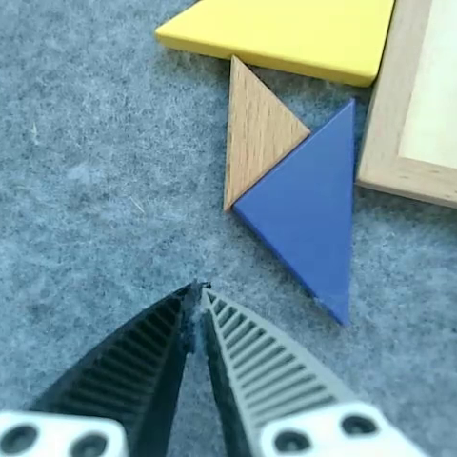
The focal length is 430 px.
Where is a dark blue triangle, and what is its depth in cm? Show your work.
Position in the image: (297, 208)
Edges: (233, 208), (351, 212)
Apparent span = sqrt((351 - 233)^2 + (212 - 208)^2) = 118 px
Actual span ≈ 3.4 cm
Depth = focal length * actual span / apparent span = 430 * 3.4 / 118 = 12.4 cm
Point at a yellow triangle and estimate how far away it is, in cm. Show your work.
Position in the image: (331, 40)
Edges: (162, 42), (384, 42)
Apparent span = 384 - 162 = 222 px
Actual span ≈ 6.6 cm
Depth = focal length * actual span / apparent span = 430 * 6.6 / 222 = 12.8 cm
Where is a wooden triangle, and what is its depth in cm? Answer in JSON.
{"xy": [264, 130], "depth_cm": 12.7}
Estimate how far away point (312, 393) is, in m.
0.084
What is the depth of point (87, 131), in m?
0.140
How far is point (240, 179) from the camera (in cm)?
12.6
